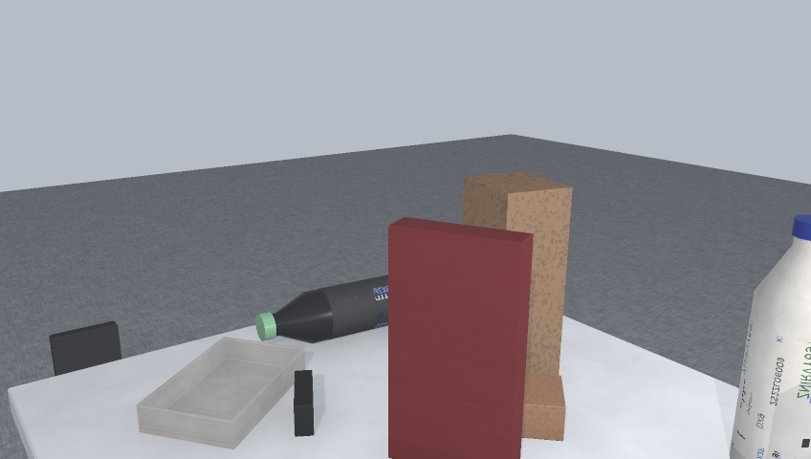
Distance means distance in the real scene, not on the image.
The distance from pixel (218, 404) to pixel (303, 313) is 5.7 in.
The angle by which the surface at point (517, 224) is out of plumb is 0°.
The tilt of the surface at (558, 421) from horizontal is 90°.
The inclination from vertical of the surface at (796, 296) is 27°.
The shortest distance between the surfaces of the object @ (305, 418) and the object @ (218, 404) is 0.6 in.
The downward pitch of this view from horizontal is 16°.
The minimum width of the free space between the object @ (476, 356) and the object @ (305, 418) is 2.9 in.
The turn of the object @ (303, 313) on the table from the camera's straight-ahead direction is 58°.
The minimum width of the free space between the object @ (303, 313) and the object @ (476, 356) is 7.9 in.
